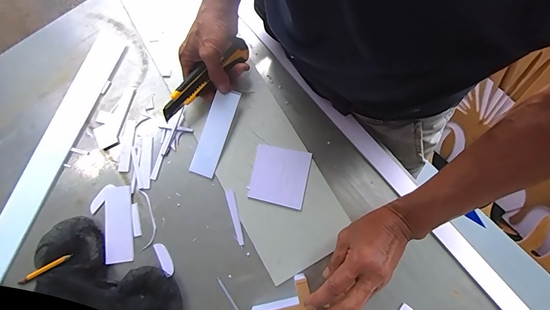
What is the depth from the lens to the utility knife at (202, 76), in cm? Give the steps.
Edge pixels: (162, 110), (247, 45)
Physical span parallel to the image plane ≈ 15.9 cm
Span in pixels = sqrt((247 - 162)^2 + (110 - 45)^2) = 107 px
Focal length ≈ 310 px
Depth = focal length * physical span / span in pixels = 310 * 15.9 / 107 = 46.1 cm
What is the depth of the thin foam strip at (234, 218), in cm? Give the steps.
Edge pixels: (228, 189), (241, 246)
Physical span parallel to the image plane ≈ 8.6 cm
Span in pixels = sqrt((241 - 228)^2 + (246 - 189)^2) = 58 px
Depth = focal length * physical span / span in pixels = 310 * 8.6 / 58 = 46.0 cm
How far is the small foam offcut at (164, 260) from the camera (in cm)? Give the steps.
Edge pixels: (158, 243), (171, 275)
Physical span parallel to the image plane ≈ 5.1 cm
Span in pixels = sqrt((171 - 158)^2 + (275 - 243)^2) = 35 px
Depth = focal length * physical span / span in pixels = 310 * 5.1 / 35 = 45.2 cm
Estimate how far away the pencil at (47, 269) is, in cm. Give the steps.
Edge pixels: (18, 283), (72, 254)
Physical span parallel to the image plane ≈ 8.9 cm
Span in pixels = sqrt((72 - 18)^2 + (283 - 254)^2) = 61 px
Depth = focal length * physical span / span in pixels = 310 * 8.9 / 61 = 45.2 cm
